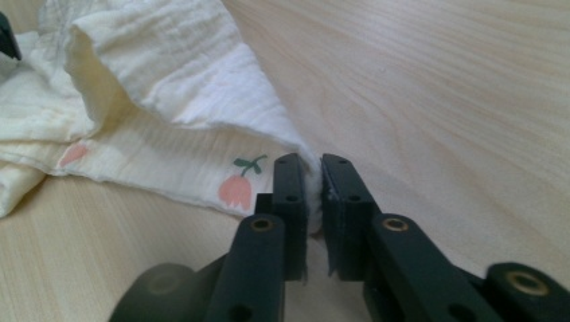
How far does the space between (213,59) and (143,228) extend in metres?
0.080

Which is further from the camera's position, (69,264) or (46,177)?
(46,177)

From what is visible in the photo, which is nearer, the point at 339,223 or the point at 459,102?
the point at 339,223

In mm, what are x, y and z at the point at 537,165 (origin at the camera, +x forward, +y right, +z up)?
(103, 90, -2)

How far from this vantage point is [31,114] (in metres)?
0.152

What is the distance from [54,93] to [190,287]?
0.171 m

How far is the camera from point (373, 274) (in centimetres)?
6.8

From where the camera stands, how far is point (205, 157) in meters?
0.113

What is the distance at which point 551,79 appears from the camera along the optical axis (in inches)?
4.73

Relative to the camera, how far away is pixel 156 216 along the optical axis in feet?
0.388

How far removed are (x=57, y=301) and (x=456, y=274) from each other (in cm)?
14.2

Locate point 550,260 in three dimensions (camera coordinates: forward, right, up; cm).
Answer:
(8.8, 8.1, -3.1)

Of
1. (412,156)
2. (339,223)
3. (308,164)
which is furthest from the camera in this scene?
(412,156)

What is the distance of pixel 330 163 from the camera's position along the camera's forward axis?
0.090 meters

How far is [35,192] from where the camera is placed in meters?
0.145

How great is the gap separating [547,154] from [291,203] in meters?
0.100

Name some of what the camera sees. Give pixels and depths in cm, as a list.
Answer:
- cloth [168, 61]: 11.6 cm

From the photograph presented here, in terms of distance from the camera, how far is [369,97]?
13.6 centimetres
